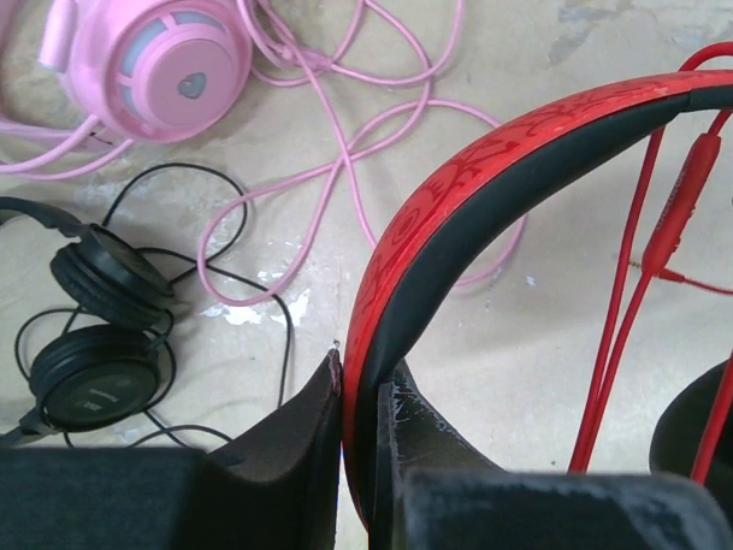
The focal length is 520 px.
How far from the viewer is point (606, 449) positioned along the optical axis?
324 millimetres

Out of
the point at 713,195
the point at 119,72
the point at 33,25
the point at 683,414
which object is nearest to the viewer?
the point at 683,414

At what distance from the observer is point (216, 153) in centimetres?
35.2

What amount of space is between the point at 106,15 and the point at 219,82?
2.60 inches

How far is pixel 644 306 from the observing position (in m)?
0.32

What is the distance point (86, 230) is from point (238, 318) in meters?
0.10

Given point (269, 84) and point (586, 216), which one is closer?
point (586, 216)

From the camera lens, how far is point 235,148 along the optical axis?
1.149 ft

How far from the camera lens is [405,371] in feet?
0.40

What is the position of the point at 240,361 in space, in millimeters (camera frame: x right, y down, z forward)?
(-84, 58, 352)

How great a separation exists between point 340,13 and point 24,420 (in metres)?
0.32

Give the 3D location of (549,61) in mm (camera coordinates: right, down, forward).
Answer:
(118, -138, 325)

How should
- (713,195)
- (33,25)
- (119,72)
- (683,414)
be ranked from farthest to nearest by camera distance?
(33,25), (713,195), (119,72), (683,414)

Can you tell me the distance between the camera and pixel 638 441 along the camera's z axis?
12.65 inches

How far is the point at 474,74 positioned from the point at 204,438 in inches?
11.88

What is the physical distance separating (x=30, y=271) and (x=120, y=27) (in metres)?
0.20

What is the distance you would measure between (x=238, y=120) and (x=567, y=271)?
0.24 meters

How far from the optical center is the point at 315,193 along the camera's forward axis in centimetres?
34.4

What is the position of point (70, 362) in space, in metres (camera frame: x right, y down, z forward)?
(-0.165, 0.049, 0.297)

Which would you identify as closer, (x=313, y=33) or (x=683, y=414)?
(x=683, y=414)

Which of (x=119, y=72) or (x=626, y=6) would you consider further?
(x=626, y=6)

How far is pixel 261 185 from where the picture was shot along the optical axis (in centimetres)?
34.9

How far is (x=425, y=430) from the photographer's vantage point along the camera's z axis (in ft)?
0.29
